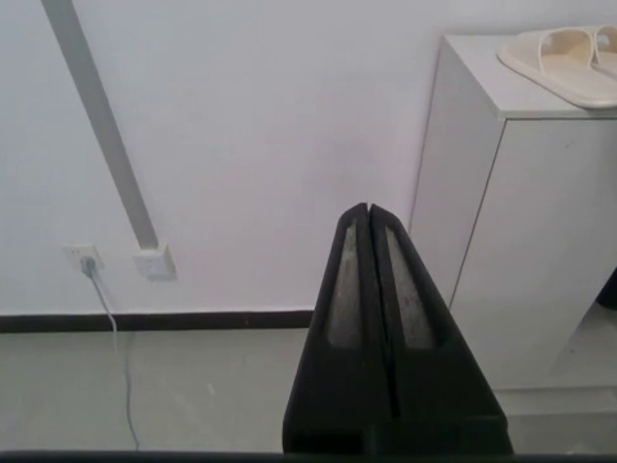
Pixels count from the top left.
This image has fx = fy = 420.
Input: Give me the range from the camera to the spot at pixel (x=79, y=91). In cm, please.
Output: 67.4 cm
Input: Which one's further back, the spot at pixel (x=7, y=412) or the spot at pixel (x=532, y=243)?
Output: the spot at pixel (x=7, y=412)
Input: Report the depth difference of the spot at pixel (x=341, y=167) with respect to the spot at pixel (x=257, y=49). In cm, please.
Output: 12.9 cm
Input: How far is the spot at pixel (x=487, y=68) from where the picture was taken? In cm, please.
Output: 51.9 cm
Input: What's the distance to the spot at pixel (x=0, y=275) from the camera position? In cm, please.
Output: 93.5 cm
